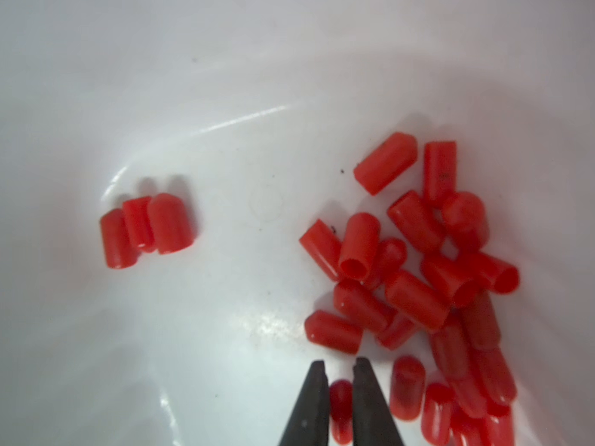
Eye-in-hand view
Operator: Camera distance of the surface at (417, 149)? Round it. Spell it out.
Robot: Eight centimetres
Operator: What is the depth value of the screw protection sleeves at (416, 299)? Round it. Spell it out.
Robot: Eight centimetres
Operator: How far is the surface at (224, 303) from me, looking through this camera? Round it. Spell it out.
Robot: Twelve centimetres
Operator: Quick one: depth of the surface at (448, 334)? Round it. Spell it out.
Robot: Nine centimetres
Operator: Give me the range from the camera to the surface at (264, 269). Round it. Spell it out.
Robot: Eleven centimetres
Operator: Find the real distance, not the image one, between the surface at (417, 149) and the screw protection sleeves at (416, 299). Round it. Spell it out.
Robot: Four centimetres
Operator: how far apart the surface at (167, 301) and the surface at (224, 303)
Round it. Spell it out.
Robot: Two centimetres
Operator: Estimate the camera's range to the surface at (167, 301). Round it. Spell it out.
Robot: Twelve centimetres
